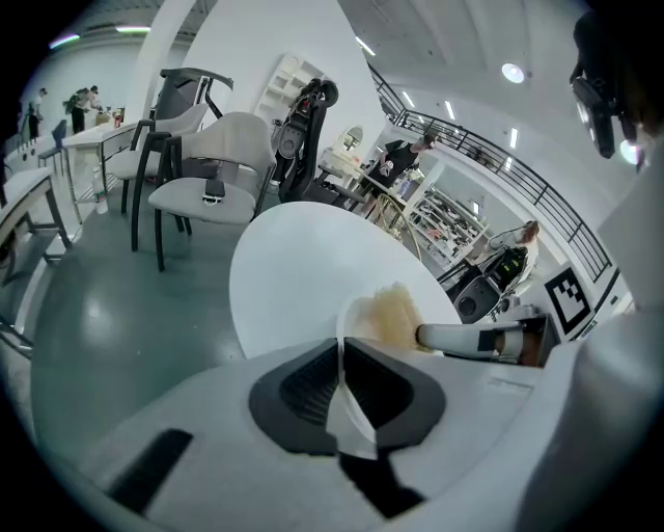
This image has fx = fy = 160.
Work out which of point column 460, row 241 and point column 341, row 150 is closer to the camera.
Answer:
point column 341, row 150
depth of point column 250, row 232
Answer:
0.19 metres
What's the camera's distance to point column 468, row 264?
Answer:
1.45 metres
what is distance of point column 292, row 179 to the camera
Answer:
0.95 metres
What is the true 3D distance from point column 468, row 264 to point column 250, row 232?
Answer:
2.03 metres
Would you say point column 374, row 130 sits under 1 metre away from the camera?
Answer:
no
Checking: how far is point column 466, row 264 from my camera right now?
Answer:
1.49 metres
